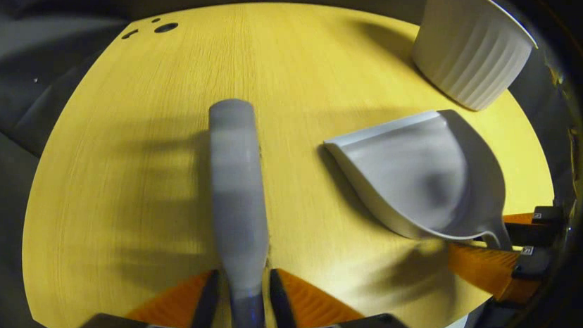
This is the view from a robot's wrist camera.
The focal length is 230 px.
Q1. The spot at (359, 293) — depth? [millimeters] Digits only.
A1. 163

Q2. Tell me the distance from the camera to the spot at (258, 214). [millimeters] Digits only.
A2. 132

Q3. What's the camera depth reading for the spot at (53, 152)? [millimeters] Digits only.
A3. 184

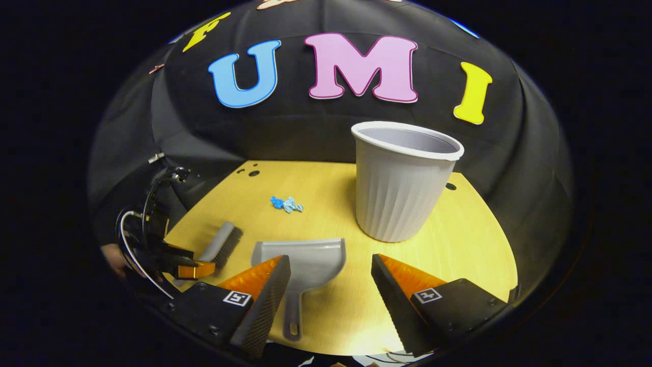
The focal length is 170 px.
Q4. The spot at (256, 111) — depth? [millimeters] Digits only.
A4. 523

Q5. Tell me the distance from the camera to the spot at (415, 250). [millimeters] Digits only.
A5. 311

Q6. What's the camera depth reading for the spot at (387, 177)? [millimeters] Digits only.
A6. 244

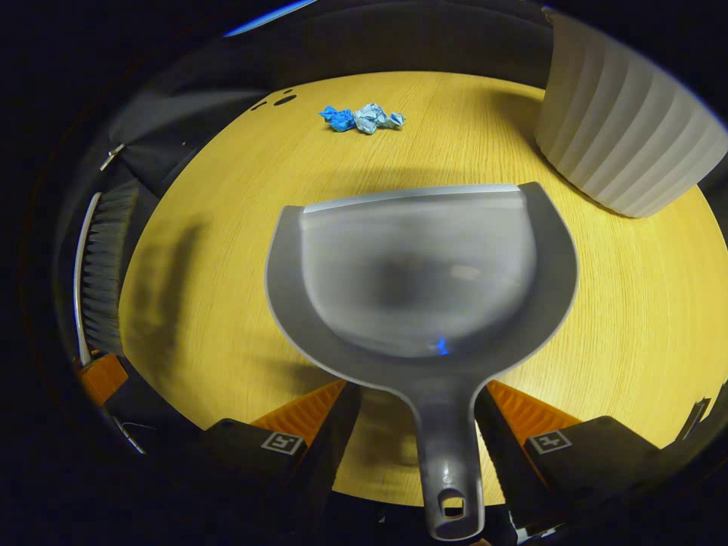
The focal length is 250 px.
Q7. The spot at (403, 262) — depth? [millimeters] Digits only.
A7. 164

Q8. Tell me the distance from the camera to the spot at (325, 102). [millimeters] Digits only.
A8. 308

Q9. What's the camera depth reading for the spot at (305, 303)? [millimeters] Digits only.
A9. 162

